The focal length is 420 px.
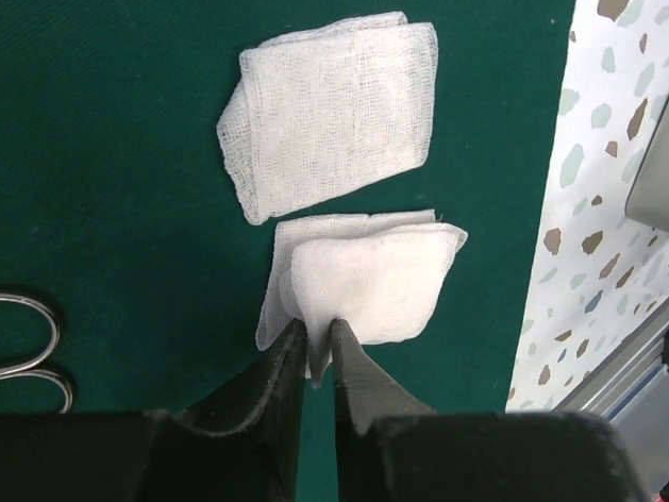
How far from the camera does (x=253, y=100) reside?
0.361 ft

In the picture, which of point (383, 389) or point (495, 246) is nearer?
point (383, 389)

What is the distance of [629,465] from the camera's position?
0.103ft

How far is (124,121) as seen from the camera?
10.0 centimetres

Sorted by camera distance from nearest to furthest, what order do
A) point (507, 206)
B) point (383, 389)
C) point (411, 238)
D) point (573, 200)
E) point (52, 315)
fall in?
point (383, 389) < point (52, 315) < point (411, 238) < point (507, 206) < point (573, 200)

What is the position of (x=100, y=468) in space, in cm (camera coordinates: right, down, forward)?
(-1.8, 1.6, 3.1)

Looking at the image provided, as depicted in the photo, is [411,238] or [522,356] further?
[522,356]

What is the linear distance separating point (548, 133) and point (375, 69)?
9.5 cm

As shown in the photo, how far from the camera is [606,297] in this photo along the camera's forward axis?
10.96 inches

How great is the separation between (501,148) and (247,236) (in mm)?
108

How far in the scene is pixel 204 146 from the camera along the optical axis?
0.11 metres

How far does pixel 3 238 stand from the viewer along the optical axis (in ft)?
0.32

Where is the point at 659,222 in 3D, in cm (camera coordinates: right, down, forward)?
(18.4, -1.6, 22.8)

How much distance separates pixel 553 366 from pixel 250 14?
0.937 feet

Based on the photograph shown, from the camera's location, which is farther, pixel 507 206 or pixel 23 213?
pixel 507 206

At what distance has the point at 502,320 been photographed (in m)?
0.22

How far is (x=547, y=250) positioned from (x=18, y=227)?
223 millimetres

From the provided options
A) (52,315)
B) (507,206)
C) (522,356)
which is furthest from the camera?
(522,356)

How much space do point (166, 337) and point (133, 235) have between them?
1.39 inches

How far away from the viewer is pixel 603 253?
250mm

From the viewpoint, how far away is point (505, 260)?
0.20 meters

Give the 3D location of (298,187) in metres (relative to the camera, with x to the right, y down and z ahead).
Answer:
(-0.011, -0.019, 0.129)
